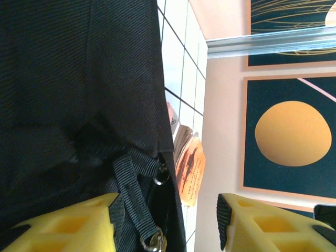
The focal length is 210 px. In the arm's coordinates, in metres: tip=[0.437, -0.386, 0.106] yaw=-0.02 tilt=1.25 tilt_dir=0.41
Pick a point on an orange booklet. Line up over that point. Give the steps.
Orange booklet: at (190, 168)
Spot straight below the gripper: (28, 180)
Error right in the image ≈ 0.278 m
Error up in the image ≈ -0.056 m (as if seen from straight overhead; perspective puts the point's pixel above the landing spot)
Image right, in the arm's axes = (cos(yaw), sin(yaw)) = (cos(-0.02), sin(-0.02)) = (1.000, -0.020)
Image up, in the arm's axes = (-sin(yaw), cos(yaw)) = (0.020, 1.000)
Move = error right × image right + error up × image up = 0.278 × (1.000, -0.020) + (-0.056) × (0.020, 1.000) = (0.277, -0.062) m
Goal = tip + move = (0.437, -0.386) + (0.277, -0.062) = (0.714, -0.448) m
Length of the move = √(0.277² + (-0.062)²) = 0.284 m
Lined up already (within 0.02 m)? 0.284 ≥ 0.02, so no
